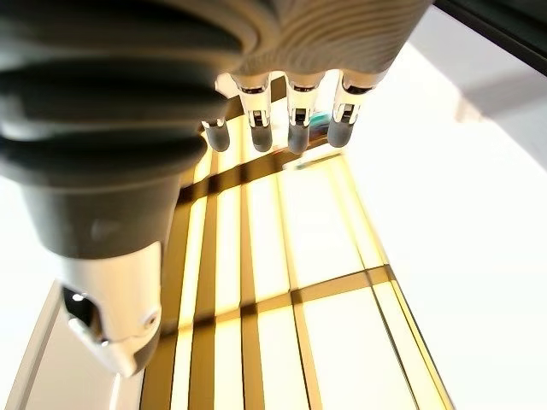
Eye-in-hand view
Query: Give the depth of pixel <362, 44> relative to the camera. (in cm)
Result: It's 7.5 cm away.
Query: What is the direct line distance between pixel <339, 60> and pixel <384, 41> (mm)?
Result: roughly 12 mm
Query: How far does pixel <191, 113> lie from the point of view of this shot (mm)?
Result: It's roughly 54 mm from the lens.
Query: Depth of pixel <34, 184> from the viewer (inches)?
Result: Roughly 1.9 in from the viewpoint.
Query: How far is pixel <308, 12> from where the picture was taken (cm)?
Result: Pixel <308, 12> sits about 6.2 cm away.
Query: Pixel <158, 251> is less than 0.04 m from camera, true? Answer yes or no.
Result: no
